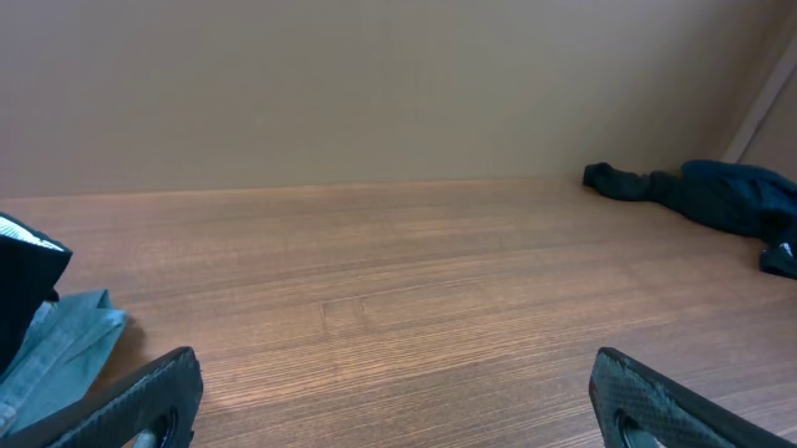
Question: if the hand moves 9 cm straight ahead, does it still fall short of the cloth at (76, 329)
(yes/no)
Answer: Yes

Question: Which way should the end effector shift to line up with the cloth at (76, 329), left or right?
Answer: Left

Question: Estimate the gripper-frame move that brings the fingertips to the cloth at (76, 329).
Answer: Left: 22.3 cm, down: 11.5 cm and forward: 14.5 cm

